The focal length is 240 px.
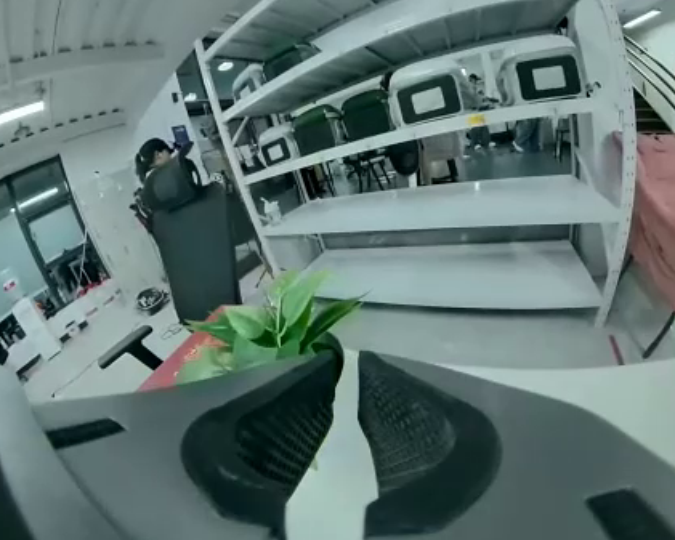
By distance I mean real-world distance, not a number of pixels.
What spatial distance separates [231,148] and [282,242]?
92.3 centimetres

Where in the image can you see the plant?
(270,322)

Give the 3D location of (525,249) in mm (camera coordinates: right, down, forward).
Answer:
(1189, -100, 1297)

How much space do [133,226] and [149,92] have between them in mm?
1963

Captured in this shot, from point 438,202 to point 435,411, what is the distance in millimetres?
1277

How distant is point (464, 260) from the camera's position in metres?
1.448

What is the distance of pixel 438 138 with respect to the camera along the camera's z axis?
215.2cm

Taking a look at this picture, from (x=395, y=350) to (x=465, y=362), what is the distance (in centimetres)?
35.0

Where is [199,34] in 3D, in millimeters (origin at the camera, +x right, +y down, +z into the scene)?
(-1439, -2323, 1552)

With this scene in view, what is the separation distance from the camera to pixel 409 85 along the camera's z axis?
2.383 ft

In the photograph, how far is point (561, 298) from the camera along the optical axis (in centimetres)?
91.1

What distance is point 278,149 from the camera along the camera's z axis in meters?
1.364

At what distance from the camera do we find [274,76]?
3.431 ft

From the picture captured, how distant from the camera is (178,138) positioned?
3570 millimetres

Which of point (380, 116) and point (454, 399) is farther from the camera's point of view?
point (380, 116)

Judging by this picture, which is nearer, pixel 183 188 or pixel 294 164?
pixel 183 188

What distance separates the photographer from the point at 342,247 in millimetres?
2170

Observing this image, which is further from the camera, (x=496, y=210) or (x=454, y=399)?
(x=496, y=210)
